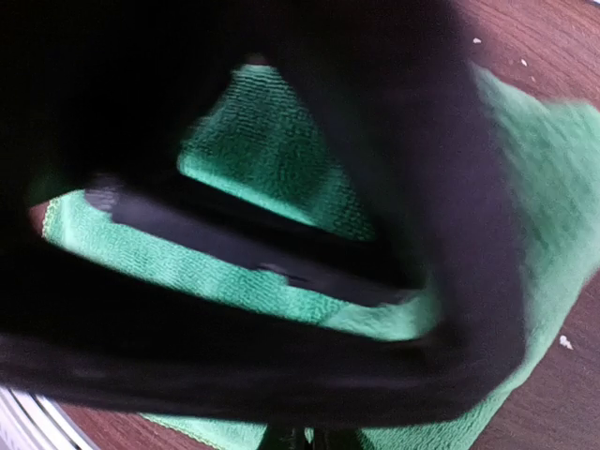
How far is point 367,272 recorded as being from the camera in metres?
0.06

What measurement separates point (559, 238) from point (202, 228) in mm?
122

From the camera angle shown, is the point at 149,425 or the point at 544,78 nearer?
the point at 544,78

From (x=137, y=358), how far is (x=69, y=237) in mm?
143

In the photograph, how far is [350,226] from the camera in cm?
9.8

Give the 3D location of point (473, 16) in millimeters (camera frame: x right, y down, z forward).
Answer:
(72, -88, 102)

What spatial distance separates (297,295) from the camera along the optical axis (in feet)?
0.33

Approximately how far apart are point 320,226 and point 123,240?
82mm

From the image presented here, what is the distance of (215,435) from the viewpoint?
0.11m

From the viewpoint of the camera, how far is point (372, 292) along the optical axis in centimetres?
6.2

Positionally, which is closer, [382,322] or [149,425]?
[382,322]

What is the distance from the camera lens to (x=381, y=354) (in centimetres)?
3.3

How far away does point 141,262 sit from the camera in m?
0.12

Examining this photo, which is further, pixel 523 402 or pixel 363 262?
pixel 523 402

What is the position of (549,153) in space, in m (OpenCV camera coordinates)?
(0.094, -0.027, 0.095)

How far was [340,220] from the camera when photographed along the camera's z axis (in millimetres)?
99

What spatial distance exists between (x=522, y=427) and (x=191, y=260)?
14.8 cm

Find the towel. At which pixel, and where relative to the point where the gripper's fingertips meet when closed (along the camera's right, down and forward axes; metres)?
(273, 151), offset (-0.012, -0.078, 0.011)
